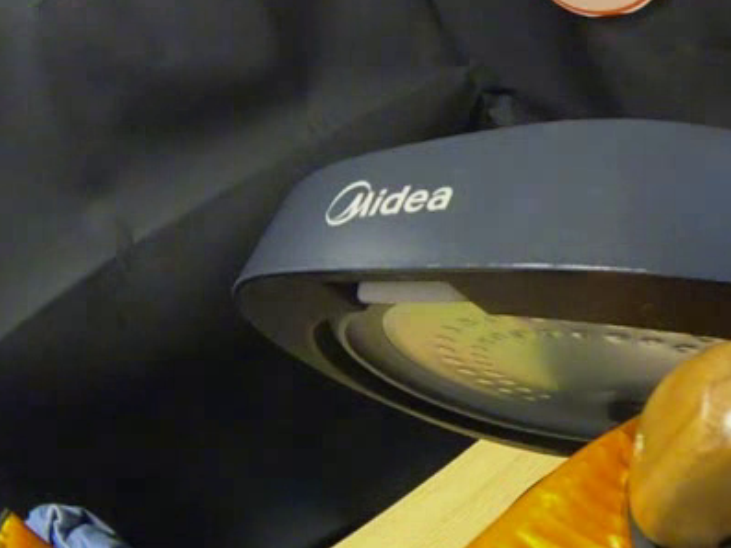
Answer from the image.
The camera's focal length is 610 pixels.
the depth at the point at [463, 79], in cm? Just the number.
96.4

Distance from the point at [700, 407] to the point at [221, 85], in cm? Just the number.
104.5

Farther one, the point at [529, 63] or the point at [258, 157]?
point at [258, 157]

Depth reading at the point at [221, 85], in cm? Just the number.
100.1

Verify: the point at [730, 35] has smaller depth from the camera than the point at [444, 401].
no

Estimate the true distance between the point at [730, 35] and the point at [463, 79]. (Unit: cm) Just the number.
54.1

